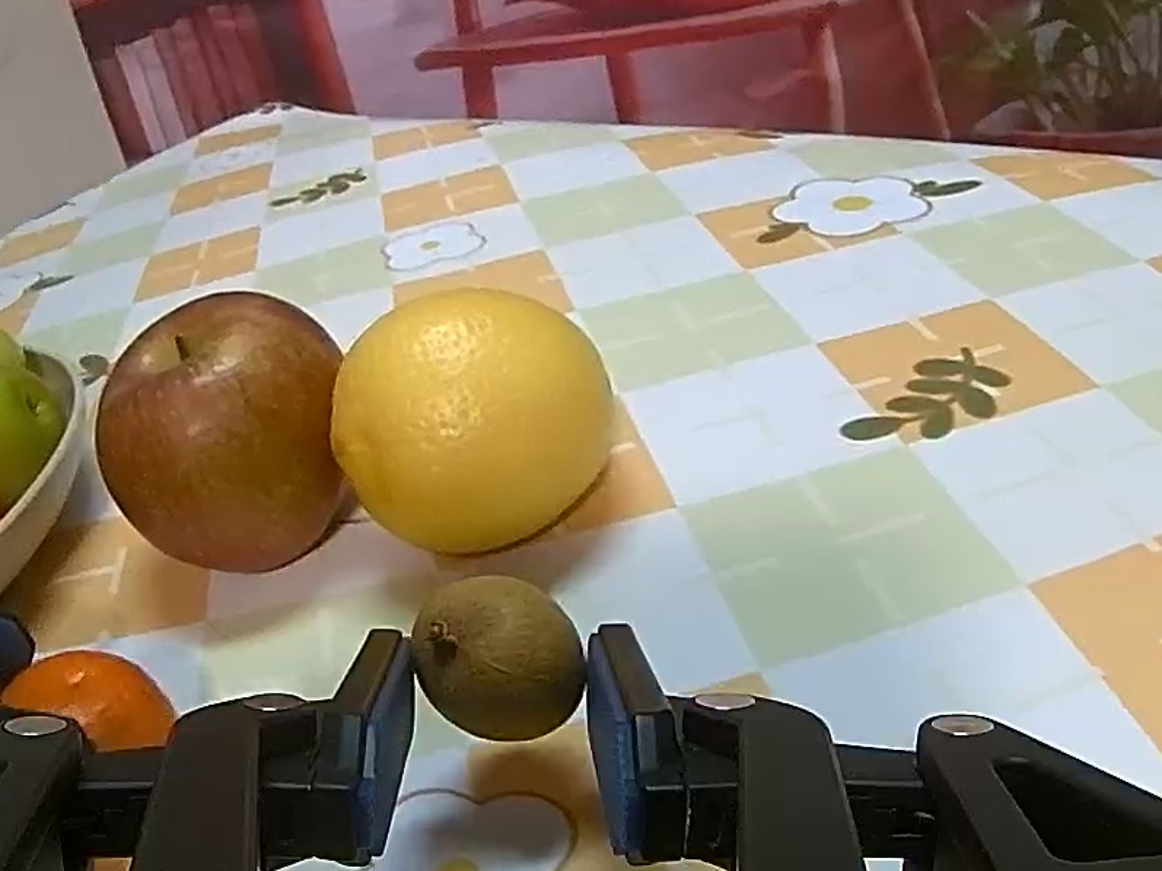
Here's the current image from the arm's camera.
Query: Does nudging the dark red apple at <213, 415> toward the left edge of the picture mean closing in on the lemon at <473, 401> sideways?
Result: No.
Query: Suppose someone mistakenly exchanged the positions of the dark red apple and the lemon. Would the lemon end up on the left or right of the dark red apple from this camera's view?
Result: Left.
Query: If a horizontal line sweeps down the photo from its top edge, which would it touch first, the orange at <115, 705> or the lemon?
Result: The lemon.
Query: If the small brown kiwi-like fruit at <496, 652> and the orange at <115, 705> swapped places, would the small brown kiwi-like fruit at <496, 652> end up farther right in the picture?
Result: No.
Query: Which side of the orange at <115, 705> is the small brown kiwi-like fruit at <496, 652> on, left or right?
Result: Right.
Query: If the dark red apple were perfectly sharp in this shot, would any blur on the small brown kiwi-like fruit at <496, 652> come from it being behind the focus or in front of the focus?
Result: In front of the focus.
